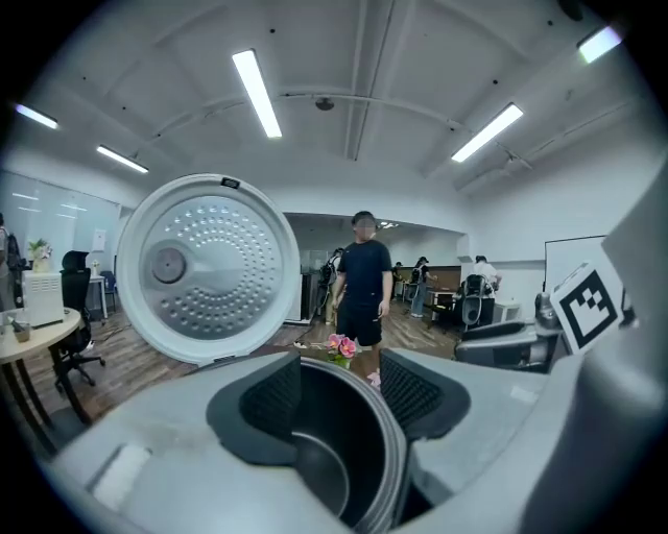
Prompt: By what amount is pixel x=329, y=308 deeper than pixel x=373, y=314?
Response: 1.70 m

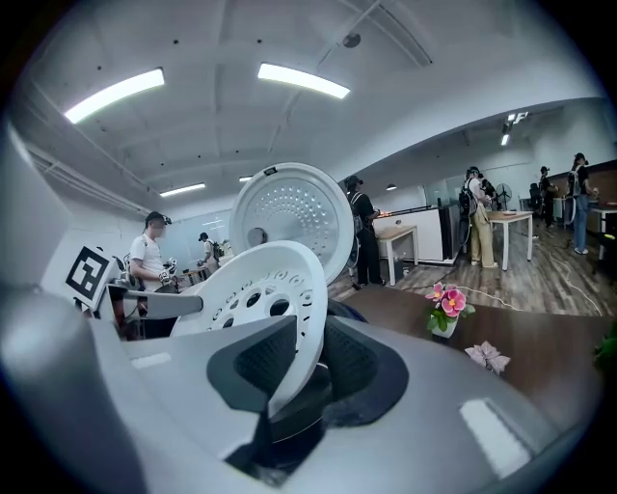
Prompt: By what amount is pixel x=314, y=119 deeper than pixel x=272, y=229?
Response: 2.55 m

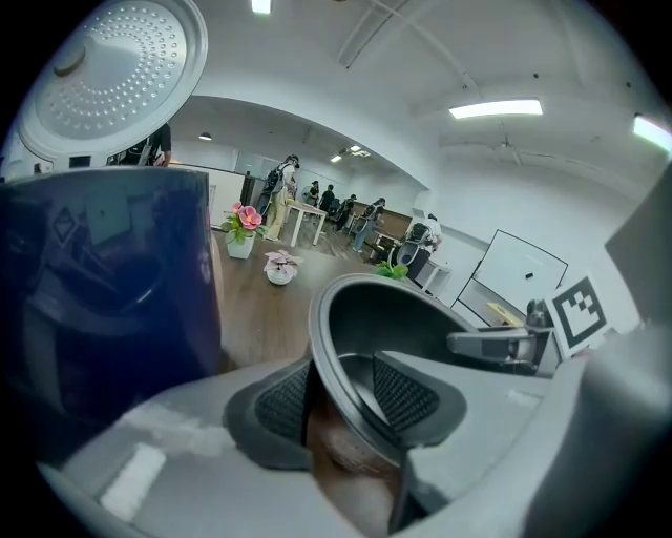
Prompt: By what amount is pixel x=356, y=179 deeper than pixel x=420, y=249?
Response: 2.90 m

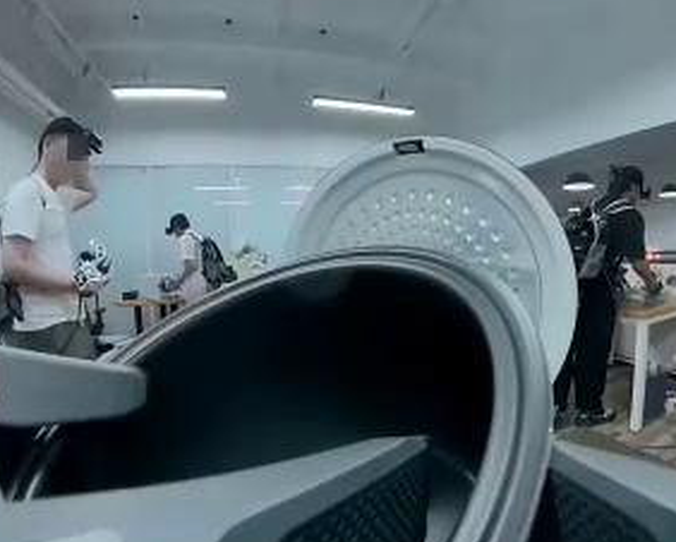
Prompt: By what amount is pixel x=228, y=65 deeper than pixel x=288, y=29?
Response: 0.68 m

